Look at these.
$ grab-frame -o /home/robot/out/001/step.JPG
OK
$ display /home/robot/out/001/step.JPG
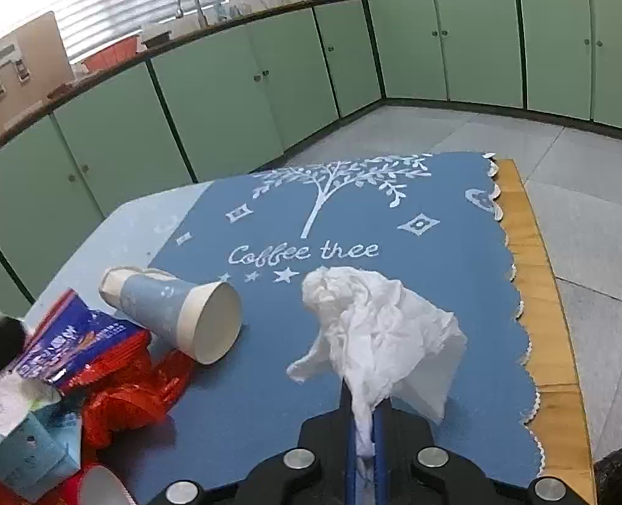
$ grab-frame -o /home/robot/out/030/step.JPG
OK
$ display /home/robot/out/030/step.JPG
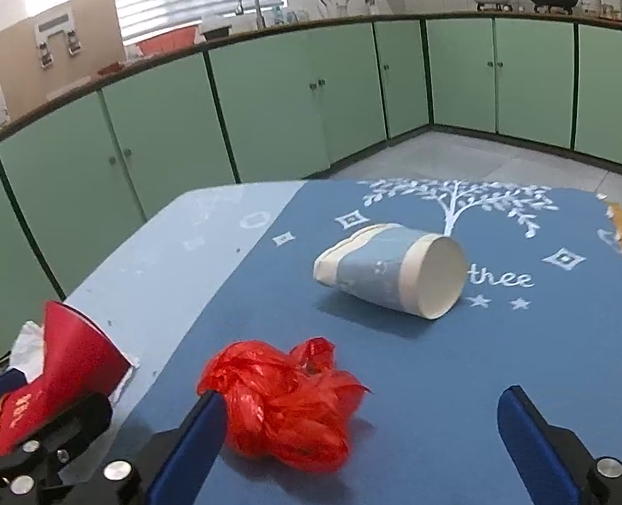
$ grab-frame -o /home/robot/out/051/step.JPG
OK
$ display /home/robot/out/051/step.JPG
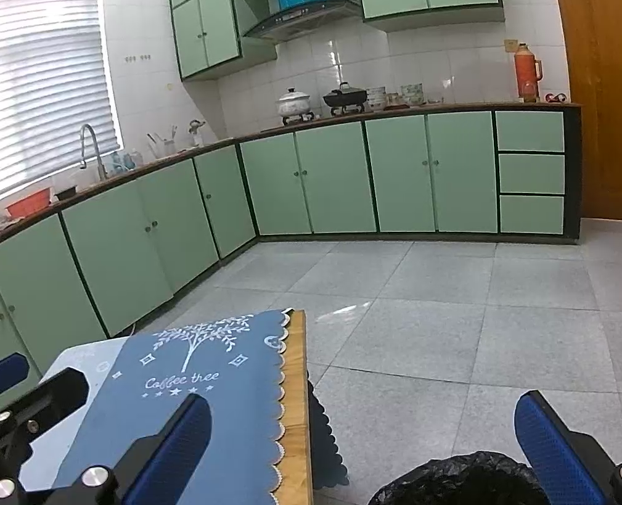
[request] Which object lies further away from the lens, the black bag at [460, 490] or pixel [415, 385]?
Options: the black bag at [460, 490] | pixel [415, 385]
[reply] pixel [415, 385]
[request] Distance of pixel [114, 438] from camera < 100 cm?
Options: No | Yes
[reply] Yes
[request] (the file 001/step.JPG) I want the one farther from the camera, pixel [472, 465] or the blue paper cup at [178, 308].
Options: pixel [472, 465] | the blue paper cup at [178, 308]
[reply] the blue paper cup at [178, 308]
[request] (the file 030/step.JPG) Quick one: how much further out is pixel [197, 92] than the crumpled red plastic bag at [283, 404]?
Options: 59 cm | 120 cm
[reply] 120 cm
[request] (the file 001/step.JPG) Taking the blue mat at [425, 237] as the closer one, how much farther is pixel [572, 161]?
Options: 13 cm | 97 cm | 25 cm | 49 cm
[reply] 97 cm
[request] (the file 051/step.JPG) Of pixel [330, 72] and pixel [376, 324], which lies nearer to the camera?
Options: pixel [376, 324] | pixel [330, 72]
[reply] pixel [376, 324]
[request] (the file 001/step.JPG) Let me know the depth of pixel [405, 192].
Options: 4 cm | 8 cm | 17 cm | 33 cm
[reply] 33 cm
